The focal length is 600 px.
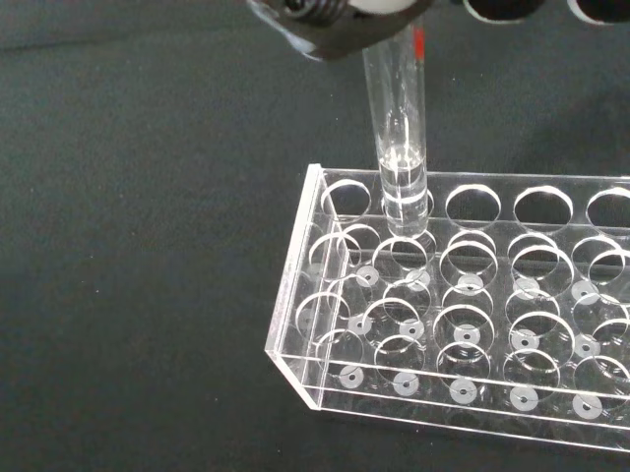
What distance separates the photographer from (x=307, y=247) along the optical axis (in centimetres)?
22.8

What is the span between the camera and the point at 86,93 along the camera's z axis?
0.40 meters

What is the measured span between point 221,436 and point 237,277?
7.8 centimetres

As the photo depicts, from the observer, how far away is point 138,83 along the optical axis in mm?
397

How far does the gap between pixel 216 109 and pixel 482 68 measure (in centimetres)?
16.0

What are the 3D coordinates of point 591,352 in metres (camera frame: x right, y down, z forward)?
(0.113, 0.048, 0.251)

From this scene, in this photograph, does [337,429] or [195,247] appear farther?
[195,247]

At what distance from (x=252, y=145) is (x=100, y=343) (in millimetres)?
137

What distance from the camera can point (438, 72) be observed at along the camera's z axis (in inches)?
13.80

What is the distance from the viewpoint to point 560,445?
23.9 centimetres

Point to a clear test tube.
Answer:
[396,129]

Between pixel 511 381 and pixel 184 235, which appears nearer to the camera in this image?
pixel 511 381

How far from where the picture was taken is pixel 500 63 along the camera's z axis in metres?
0.34

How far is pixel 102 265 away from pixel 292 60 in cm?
17.0

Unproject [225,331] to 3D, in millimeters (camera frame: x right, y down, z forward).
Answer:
(-45, 46, 293)

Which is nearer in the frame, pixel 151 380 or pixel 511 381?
pixel 511 381

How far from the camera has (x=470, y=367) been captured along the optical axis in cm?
25.9

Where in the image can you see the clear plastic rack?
(296, 296)

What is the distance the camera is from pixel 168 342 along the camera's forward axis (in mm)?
296
